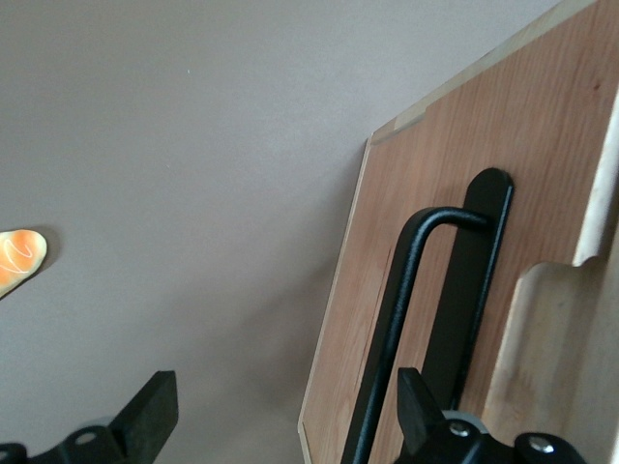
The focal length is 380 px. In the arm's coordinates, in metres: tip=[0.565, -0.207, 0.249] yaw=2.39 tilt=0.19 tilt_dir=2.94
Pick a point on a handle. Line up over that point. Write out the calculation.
Handle: at (480, 219)
Spot straight below the gripper: (264, 272)
Error right in the picture ≈ 0.079 m
Error up in the picture ≈ 0.059 m
Picture right, in the arm's axes = (cos(yaw), sin(yaw)) = (cos(2.39), sin(2.39)) = (-0.731, 0.683)
Picture up, in the arm's axes = (-sin(yaw), cos(yaw)) = (-0.683, -0.731)
Move = error right * picture right + error up * picture up = 0.079 * (-0.731, 0.683) + 0.059 * (-0.683, -0.731) = (-0.098, 0.011) m
New position = tip + move = (0.565, -0.207) + (-0.098, 0.011) = (0.467, -0.196) m
Distance to move = sqrt((-0.098)^2 + 0.011^2) = 0.099 m
Lined up to begin with (within 0.02 m)? 0.099 >= 0.02, so no
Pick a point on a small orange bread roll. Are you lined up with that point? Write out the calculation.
Small orange bread roll: at (22, 246)
Spot straight below the gripper: (264, 272)
Error right in the picture ≈ -0.218 m
Error up in the picture ≈ 0.034 m
Picture right, in the arm's axes = (cos(yaw), sin(yaw)) = (cos(2.39), sin(2.39)) = (-0.731, 0.683)
Picture up, in the arm's axes = (-sin(yaw), cos(yaw)) = (-0.683, -0.731)
Move = error right * picture right + error up * picture up = -0.218 * (-0.731, 0.683) + 0.034 * (-0.683, -0.731) = (0.136, -0.174) m
New position = tip + move = (0.565, -0.207) + (0.136, -0.174) = (0.701, -0.381) m
Distance to move = sqrt(0.136^2 + (-0.174)^2) = 0.221 m
Lined up (within 0.02 m)? 0.221 >= 0.02, so no
